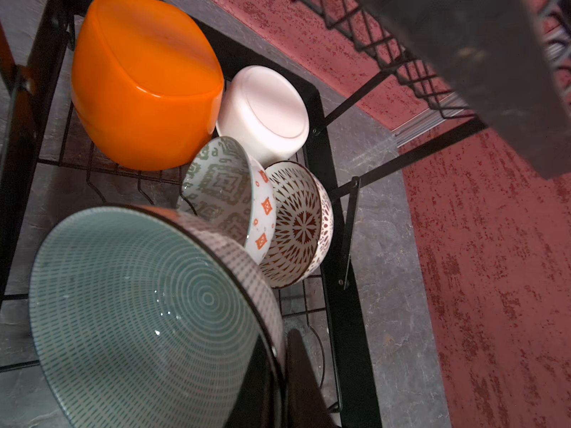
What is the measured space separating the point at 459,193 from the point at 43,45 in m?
0.67

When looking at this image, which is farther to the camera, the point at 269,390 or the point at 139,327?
the point at 139,327

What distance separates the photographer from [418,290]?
0.47 meters

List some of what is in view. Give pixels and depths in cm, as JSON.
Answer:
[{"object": "white bowl", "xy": [267, 111], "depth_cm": 25.0}, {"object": "pale grey-green bowl", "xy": [143, 307], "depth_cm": 12.7}, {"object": "orange bowl", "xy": [143, 85], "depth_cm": 15.4}]

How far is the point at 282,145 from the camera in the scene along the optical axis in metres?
0.26

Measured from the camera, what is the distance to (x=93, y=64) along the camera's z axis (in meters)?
0.15

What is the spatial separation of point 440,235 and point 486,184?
0.420 feet

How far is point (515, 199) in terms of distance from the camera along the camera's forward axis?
1.522 feet

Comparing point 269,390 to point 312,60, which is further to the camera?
point 312,60

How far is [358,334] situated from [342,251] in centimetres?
8.1

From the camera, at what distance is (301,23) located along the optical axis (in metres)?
0.42

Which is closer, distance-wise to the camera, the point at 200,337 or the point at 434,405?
the point at 200,337

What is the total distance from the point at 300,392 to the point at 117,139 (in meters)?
0.20

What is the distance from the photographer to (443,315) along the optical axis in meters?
0.52

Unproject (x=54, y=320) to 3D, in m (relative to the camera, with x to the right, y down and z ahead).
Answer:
(-0.102, 0.044, 0.102)

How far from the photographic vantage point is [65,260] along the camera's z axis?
9.6cm

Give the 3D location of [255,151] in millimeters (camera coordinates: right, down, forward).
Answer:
(-32, -63, 252)

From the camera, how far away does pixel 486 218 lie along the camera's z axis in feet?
1.61
